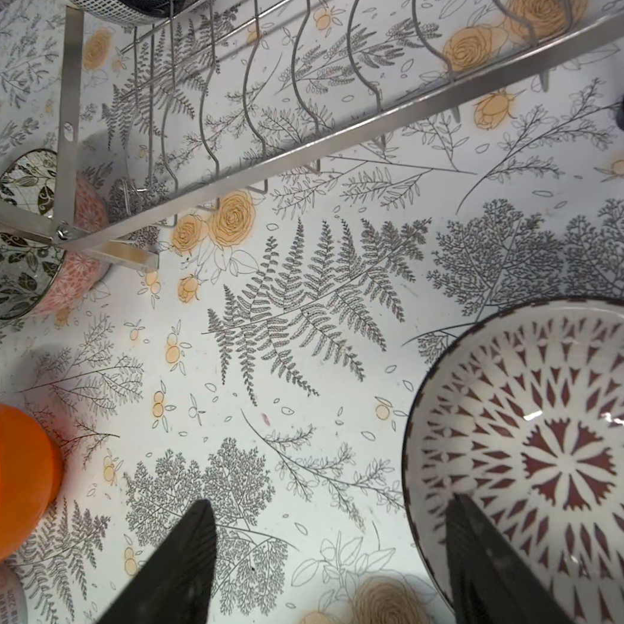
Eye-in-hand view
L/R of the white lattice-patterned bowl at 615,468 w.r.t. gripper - Right
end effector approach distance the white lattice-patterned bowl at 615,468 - 0.052 metres
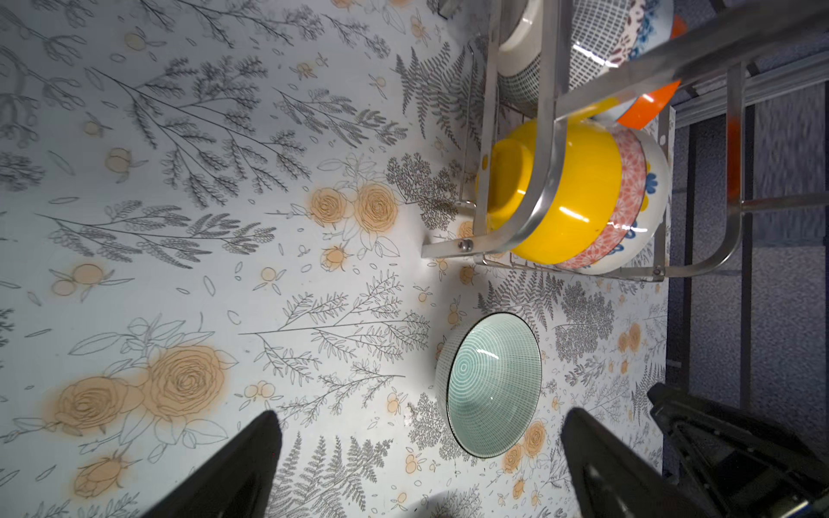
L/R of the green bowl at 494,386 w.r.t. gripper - Right
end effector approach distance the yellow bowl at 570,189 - 0.126 metres
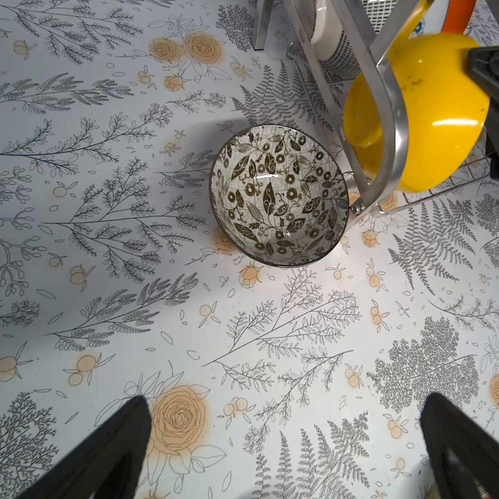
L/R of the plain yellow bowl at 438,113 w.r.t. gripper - Right
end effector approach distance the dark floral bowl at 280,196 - 0.208 metres
